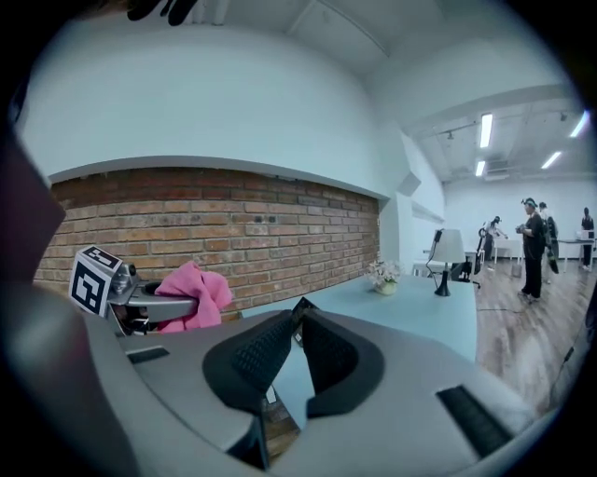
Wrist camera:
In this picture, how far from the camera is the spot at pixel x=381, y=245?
Approximately 1197 mm.
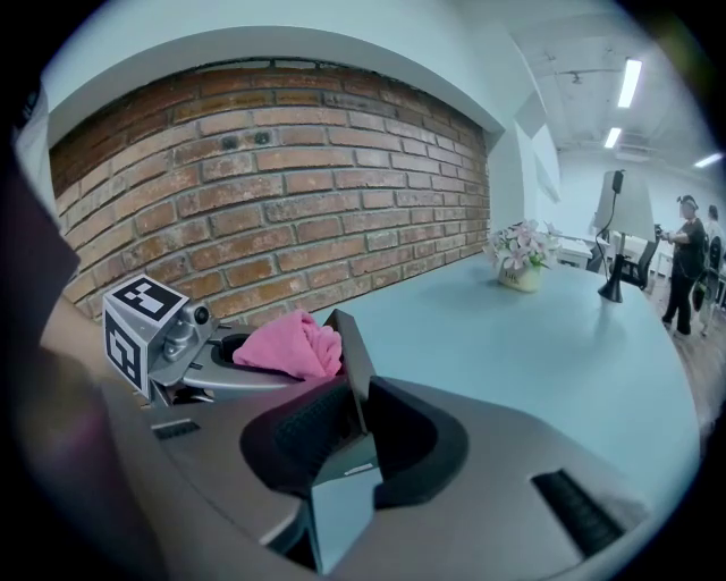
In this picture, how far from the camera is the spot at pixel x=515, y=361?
Approximately 200 mm.
